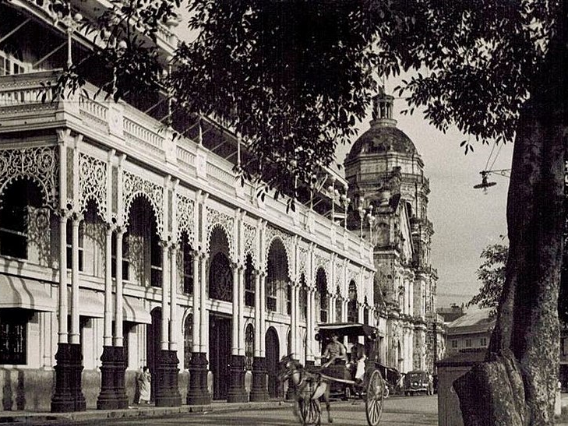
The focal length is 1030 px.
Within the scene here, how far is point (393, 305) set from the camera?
73.5 meters

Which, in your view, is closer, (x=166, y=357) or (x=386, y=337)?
(x=166, y=357)

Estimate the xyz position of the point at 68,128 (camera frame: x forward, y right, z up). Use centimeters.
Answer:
(2280, -474, 186)

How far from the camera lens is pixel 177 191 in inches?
1135

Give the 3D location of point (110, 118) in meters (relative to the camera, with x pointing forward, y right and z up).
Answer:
(24.91, -4.19, 2.27)

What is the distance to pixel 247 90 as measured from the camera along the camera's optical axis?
532 inches

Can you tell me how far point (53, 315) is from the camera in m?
25.5

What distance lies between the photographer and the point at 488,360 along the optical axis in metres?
11.0

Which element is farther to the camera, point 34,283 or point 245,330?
point 245,330

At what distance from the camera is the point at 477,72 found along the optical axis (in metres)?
14.0

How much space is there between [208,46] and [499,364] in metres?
5.62

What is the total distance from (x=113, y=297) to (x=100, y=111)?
580 cm

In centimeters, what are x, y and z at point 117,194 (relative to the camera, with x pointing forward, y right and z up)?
(2495, -402, 45)

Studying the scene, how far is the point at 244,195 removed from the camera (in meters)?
34.2

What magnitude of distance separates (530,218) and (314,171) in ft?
14.4

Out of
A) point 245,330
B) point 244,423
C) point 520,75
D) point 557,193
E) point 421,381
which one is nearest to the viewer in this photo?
point 557,193

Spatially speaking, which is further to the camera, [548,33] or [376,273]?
[376,273]

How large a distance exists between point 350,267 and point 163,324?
78.4ft

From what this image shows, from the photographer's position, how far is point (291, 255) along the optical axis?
39.8 meters

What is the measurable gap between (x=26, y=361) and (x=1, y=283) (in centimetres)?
210

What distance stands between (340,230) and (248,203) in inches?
568

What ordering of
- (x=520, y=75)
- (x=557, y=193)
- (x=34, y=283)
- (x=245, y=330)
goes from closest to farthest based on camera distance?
(x=557, y=193), (x=520, y=75), (x=34, y=283), (x=245, y=330)

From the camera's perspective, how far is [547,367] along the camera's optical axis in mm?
11332
